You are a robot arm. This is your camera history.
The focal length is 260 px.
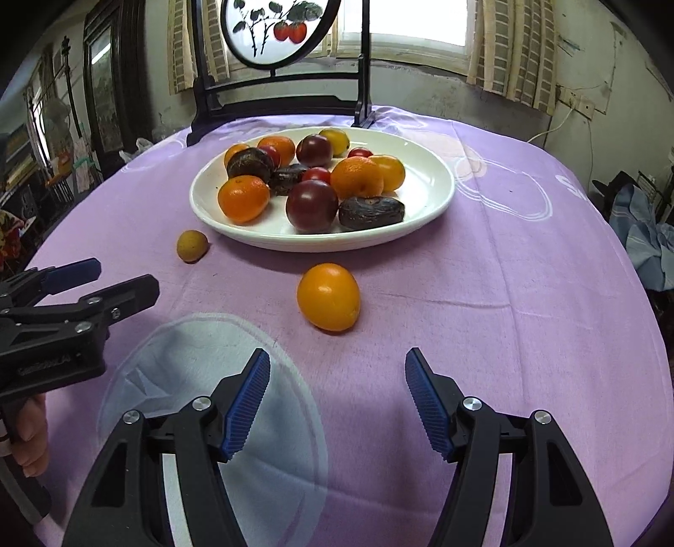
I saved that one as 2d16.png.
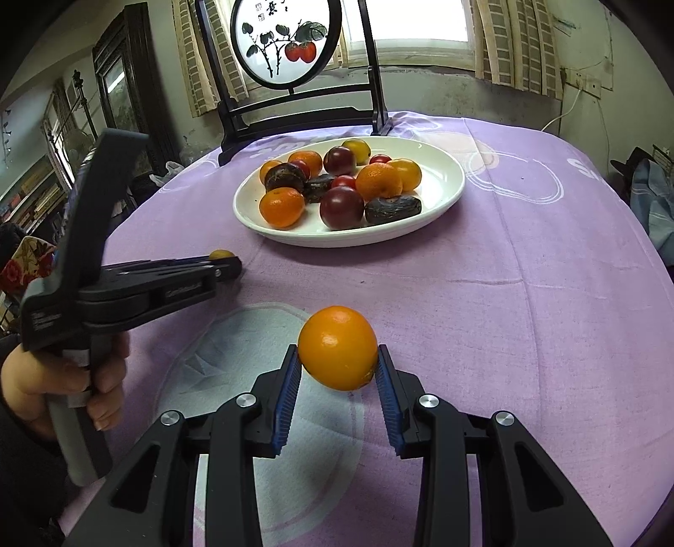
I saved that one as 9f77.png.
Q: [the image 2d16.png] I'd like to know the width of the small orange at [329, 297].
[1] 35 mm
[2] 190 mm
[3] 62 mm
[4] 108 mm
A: [1] 35 mm
